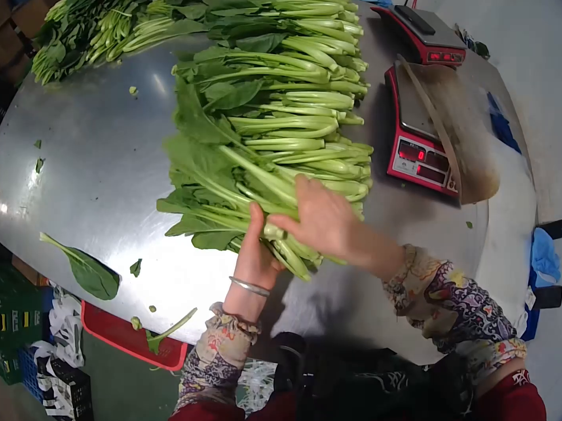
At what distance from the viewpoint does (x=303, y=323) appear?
17.44 inches

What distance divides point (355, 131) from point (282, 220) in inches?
14.60

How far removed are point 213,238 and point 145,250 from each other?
0.17 meters

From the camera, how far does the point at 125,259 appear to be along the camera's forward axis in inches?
17.52

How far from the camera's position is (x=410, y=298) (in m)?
0.23

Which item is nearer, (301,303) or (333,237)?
(333,237)

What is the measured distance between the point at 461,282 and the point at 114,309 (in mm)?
633

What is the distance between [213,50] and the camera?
36.3 cm

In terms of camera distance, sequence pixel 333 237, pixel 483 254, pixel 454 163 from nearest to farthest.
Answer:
pixel 333 237 → pixel 454 163 → pixel 483 254

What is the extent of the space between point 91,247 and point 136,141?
288mm

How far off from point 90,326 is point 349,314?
115.8 centimetres

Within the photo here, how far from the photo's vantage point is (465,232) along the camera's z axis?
51.8 cm

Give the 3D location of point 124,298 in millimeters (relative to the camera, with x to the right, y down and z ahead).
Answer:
(-339, 197, 426)

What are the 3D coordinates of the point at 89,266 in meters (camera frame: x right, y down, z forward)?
(-0.448, 0.136, 0.429)

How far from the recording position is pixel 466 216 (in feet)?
1.71

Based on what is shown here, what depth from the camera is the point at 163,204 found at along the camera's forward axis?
0.43 meters

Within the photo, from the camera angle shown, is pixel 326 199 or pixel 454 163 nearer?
pixel 326 199

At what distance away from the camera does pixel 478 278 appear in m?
0.44

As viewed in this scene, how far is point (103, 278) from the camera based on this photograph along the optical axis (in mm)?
425

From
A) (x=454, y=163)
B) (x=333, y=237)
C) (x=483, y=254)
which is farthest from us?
(x=483, y=254)

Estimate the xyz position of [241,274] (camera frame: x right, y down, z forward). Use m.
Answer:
(-0.051, 0.083, 0.304)

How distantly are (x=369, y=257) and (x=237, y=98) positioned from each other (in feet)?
0.94
